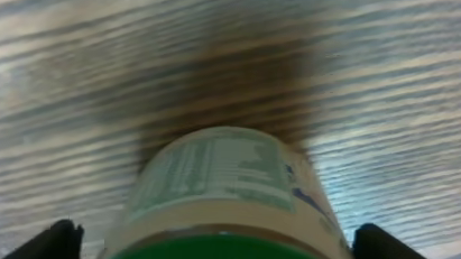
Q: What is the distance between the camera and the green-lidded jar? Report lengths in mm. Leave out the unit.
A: 64
